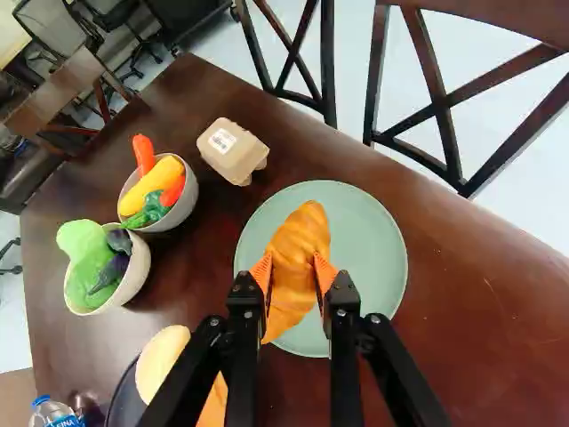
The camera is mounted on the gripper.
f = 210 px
Question: I'd like to know the width of the egg carton. Answer in mm. A rough figure will do.
Answer: 96

Question: Need to know the nearer one: the egg carton or the round pale green plate.
Answer: round pale green plate

Question: How far away does the croissant sit from the point where this was shot? Answer in mm. A rough figure will do.
Answer: 189

